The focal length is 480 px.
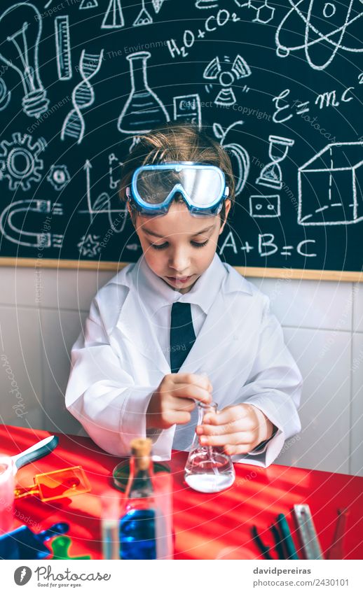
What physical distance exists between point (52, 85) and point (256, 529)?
0.96 m

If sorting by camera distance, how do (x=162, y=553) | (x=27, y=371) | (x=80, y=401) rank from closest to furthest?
(x=162, y=553), (x=80, y=401), (x=27, y=371)

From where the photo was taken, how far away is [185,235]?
747mm

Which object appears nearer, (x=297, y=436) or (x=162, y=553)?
(x=162, y=553)

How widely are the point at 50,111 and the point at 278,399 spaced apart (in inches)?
30.7

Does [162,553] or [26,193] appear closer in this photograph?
[162,553]

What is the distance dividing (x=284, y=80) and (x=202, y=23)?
19 centimetres

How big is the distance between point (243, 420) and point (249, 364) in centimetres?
18

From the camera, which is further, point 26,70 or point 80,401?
point 26,70

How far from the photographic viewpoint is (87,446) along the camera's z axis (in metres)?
0.76

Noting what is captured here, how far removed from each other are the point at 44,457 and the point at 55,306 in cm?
49

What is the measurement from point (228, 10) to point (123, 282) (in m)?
0.54

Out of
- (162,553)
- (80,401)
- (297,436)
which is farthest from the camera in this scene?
(297,436)

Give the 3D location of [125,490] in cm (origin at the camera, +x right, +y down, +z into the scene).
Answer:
(-7, 25, 62)

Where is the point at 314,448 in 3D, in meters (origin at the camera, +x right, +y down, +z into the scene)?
(0.28, 0.32, 0.99)

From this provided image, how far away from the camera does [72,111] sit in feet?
3.38

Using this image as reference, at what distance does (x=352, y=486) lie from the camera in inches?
23.9

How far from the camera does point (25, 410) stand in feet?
4.09

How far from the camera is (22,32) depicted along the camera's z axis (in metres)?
1.05

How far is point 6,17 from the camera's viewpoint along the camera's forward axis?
107 centimetres

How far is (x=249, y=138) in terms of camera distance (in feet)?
2.97

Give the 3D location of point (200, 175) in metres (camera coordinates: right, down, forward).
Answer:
(0.03, -0.19, 0.75)

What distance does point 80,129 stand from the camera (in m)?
1.03
